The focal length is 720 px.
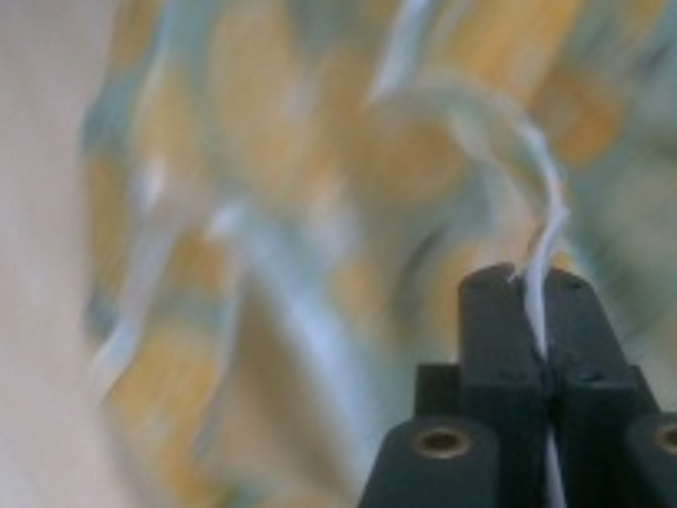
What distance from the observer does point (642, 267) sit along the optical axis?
200 mm

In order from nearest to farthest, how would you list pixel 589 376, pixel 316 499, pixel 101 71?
pixel 589 376 < pixel 316 499 < pixel 101 71

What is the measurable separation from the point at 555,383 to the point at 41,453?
0.153 meters

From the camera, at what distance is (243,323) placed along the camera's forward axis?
20.1 centimetres

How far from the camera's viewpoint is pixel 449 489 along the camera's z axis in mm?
62

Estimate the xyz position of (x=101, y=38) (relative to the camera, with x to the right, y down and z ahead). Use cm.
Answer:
(-8.0, -7.4, 26.5)

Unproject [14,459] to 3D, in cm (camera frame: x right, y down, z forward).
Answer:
(-8.0, 5.2, 19.2)

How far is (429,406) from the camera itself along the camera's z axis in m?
0.083

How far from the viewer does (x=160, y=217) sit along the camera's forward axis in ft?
0.710

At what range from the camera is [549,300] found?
0.095m

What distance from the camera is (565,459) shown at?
7.5cm

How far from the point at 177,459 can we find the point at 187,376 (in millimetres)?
22

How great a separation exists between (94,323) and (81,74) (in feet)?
0.310

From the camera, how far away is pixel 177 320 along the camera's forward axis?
205 millimetres

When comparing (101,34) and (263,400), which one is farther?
(101,34)

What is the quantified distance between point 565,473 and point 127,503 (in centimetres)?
13.6

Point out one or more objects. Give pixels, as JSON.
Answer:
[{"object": "white trim strip", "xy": [545, 250]}]

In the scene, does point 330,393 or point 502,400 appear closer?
point 502,400
